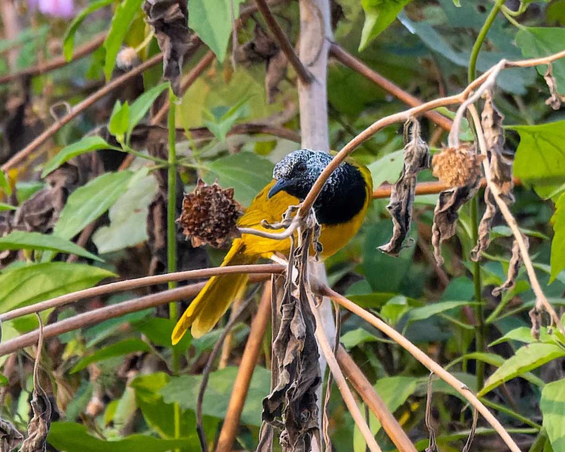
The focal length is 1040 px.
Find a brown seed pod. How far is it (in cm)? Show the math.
Position in the image: (209, 214)
Endpoints: (209, 185), (209, 243)
Size in pixels = 243 - 185 = 58 px
True size: about 3.2 cm
Depth = focal length * true size / size in pixels = 1040 * 3.2 / 58 = 57.4 cm
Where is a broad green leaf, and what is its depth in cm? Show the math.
Position in the image: (219, 393)
Endpoints: (160, 391), (266, 394)
Size in pixels = sqrt((266 - 160)^2 + (394 - 391)^2) = 106 px
True size: about 7.3 cm
Depth = focal length * true size / size in pixels = 1040 * 7.3 / 106 = 71.6 cm
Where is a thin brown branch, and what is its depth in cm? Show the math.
Position in the image: (386, 84)
Endpoints: (329, 47), (450, 127)
Size in pixels = sqrt((450 - 329)^2 + (127 - 47)^2) = 145 px
True size: about 10.6 cm
Depth = focal length * true size / size in pixels = 1040 * 10.6 / 145 = 76.0 cm
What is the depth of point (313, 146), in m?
0.72
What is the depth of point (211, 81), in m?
0.95
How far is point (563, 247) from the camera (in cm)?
57.2
